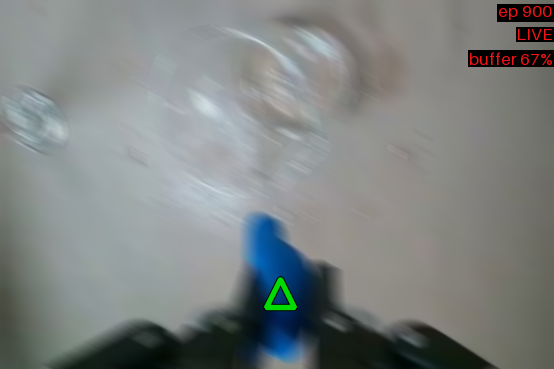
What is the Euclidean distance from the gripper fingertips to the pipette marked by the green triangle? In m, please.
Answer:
0.026 meters
